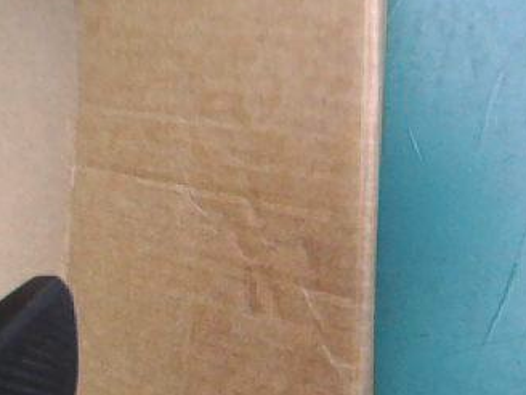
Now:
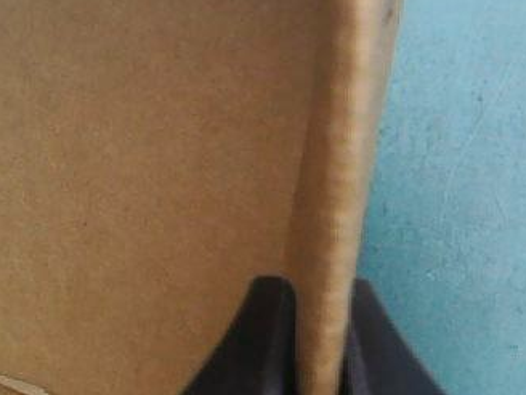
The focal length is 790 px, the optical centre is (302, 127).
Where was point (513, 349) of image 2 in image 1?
[421, 337]
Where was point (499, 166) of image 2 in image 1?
[414, 82]
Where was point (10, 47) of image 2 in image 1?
out of view
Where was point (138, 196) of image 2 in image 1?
out of view
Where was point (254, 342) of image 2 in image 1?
on the gripper
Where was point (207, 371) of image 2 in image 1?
on the gripper
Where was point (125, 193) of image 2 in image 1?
out of view
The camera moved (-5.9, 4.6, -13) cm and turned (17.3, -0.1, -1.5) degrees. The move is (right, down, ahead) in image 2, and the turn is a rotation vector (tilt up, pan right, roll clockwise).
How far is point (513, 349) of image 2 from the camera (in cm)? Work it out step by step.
Match in image 1: (421, 337)
Lens distortion: small
Without the rotation = (421, 337) rotated by (-17.3, 0.1, 1.5) degrees = (430, 628)
Parallax in y = 628 - 349 = 279 px
Pixels from centre = 628 - 127 = 501 px
Depth = (focal length · move down - pixels from centre · move ahead) / parallax = (790 · 4.6 - 501 · (-13)) / 279 = (3634 - (-6513)) / 279 = 10147 / 279 = 36.4 cm
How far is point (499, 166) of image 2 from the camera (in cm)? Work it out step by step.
Match in image 1: (414, 82)
Lens distortion: small
Without the rotation = (414, 82) rotated by (-17.3, 0.1, 1.5) degrees = (417, 328)
Parallax in y = 328 - 166 = 162 px
Pixels from centre = 328 - 127 = 201 px
Depth = (focal length · move down - pixels from centre · move ahead) / parallax = (790 · 4.6 - 201 · (-13)) / 162 = (3634 - (-2613)) / 162 = 6247 / 162 = 38.6 cm
